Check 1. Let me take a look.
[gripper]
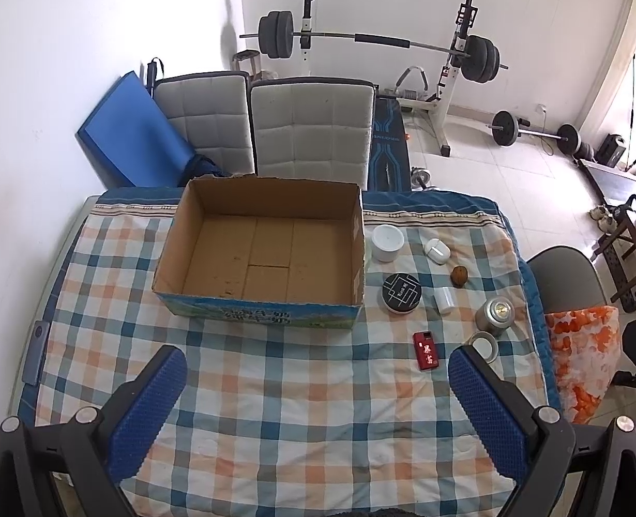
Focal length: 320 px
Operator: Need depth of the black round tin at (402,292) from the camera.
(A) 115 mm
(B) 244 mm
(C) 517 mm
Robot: C
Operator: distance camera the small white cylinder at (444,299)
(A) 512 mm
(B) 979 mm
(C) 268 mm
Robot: A
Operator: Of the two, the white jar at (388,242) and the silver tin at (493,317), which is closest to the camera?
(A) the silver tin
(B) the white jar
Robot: A
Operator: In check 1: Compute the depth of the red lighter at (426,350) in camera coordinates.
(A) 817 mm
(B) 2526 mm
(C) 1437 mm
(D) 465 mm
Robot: D
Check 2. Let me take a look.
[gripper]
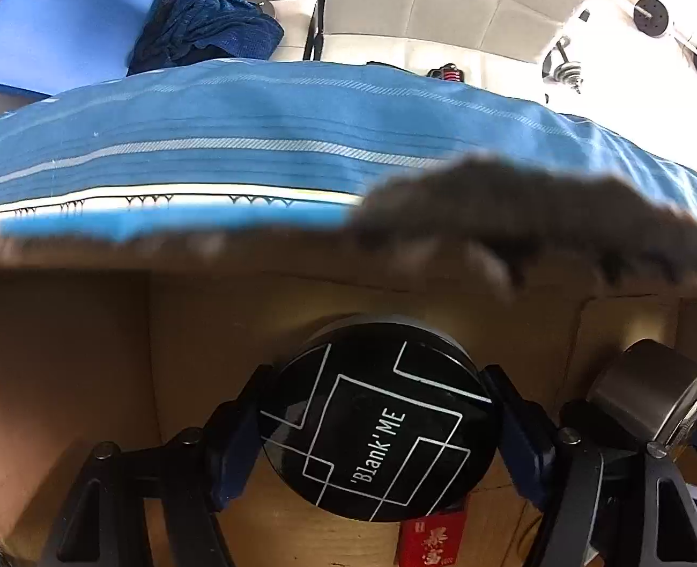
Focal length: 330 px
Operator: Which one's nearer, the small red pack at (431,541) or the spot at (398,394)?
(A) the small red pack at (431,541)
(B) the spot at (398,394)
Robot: B
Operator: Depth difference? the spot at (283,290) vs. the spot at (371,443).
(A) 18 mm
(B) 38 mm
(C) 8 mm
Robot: B
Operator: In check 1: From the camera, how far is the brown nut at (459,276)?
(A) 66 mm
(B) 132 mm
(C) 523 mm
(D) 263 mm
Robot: C
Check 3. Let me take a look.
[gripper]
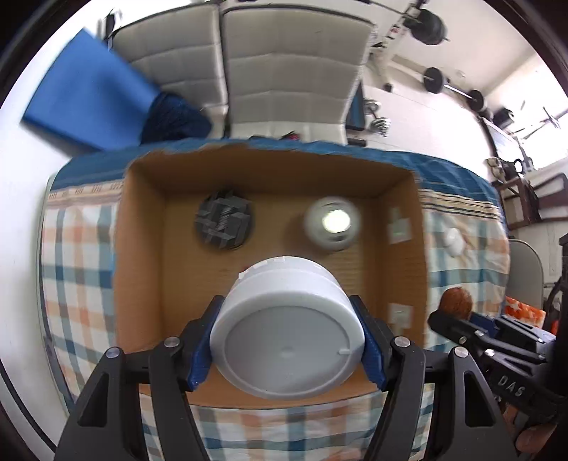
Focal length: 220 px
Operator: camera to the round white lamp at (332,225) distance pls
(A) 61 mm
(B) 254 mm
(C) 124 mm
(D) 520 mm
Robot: B
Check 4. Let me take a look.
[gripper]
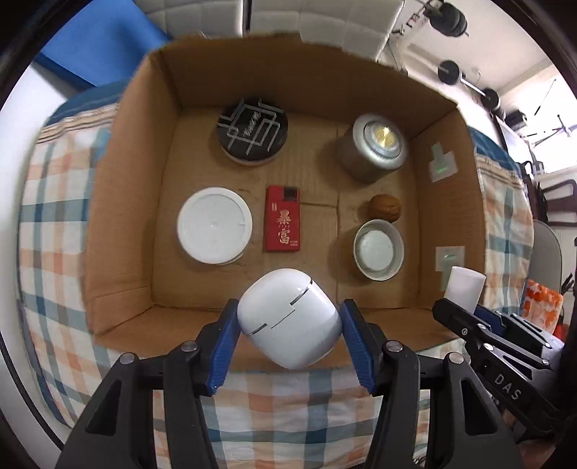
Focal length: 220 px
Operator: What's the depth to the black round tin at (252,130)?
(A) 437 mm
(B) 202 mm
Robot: B
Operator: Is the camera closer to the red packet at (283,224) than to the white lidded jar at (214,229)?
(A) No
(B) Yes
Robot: A
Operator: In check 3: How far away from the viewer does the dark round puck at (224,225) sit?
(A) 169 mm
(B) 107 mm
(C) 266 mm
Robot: C
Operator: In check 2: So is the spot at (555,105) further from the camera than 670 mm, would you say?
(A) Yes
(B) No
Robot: A
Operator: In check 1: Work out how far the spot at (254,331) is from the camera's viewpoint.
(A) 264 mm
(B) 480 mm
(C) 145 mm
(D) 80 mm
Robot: B
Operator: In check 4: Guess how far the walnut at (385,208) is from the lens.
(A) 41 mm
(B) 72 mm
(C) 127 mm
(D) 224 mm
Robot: D
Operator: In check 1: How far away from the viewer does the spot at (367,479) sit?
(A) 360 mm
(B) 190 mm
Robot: A
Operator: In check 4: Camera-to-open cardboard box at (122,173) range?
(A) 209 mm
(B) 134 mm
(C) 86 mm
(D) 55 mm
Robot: B
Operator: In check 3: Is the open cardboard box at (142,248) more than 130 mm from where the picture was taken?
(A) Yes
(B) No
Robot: A
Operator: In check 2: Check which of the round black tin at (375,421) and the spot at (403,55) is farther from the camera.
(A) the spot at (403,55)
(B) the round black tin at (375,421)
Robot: A
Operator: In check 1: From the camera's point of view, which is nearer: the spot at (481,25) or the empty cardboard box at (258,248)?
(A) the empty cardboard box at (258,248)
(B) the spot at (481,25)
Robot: A
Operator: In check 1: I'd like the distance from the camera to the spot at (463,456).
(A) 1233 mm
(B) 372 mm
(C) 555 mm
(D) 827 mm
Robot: B
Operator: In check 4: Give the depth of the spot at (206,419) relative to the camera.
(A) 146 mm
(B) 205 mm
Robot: B
